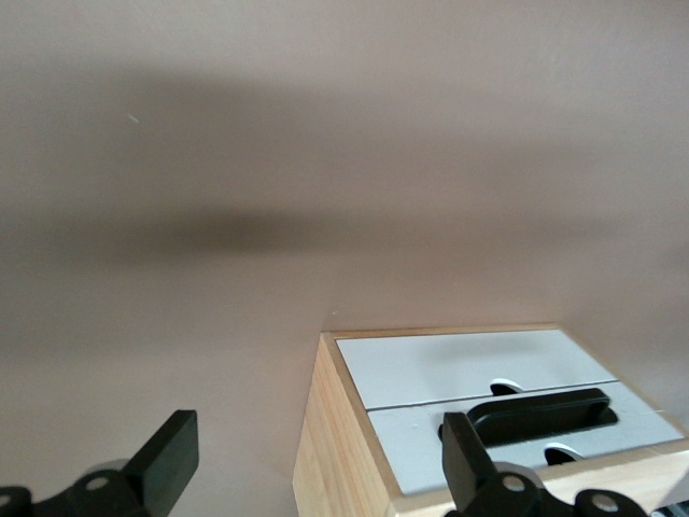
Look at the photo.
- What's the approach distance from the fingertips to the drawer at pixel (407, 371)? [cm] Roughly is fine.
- 25cm more.
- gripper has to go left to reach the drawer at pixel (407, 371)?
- No
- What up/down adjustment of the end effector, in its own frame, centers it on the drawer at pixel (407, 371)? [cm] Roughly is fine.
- Move the gripper 7cm down.
